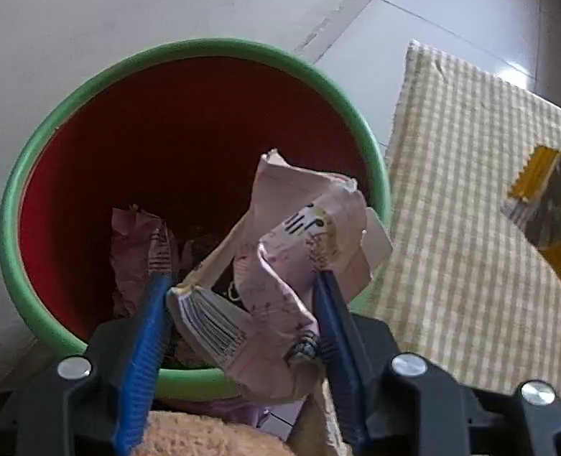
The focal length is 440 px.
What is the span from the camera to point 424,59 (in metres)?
0.389

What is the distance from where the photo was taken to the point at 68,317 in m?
0.258

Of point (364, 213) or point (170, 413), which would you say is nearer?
point (364, 213)

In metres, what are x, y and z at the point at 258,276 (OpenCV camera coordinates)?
(-0.005, 0.012, 0.106)

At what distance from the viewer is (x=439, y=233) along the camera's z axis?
0.294 meters

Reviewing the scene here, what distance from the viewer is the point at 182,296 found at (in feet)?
0.355

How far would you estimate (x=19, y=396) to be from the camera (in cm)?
7.1

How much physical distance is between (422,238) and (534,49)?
4.600 feet

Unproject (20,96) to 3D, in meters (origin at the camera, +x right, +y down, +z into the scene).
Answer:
(-0.226, -0.110, 0.324)

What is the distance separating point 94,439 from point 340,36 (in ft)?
3.905

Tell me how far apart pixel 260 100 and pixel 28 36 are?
20.3cm

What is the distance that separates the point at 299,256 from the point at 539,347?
242 mm

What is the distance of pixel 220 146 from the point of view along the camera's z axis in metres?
0.368

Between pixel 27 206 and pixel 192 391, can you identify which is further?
pixel 27 206

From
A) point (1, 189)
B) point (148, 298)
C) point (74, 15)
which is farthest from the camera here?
point (1, 189)

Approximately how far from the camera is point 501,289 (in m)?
0.279

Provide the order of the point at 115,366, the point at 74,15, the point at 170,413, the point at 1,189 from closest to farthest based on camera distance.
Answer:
1. the point at 115,366
2. the point at 170,413
3. the point at 74,15
4. the point at 1,189

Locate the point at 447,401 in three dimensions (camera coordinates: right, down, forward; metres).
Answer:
(0.031, 0.032, 0.073)

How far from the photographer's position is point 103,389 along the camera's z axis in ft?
0.252

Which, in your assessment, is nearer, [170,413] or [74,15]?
[170,413]

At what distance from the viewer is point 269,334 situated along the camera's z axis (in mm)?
105

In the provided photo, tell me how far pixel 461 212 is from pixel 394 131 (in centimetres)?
9.0

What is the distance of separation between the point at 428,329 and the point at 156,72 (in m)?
0.261
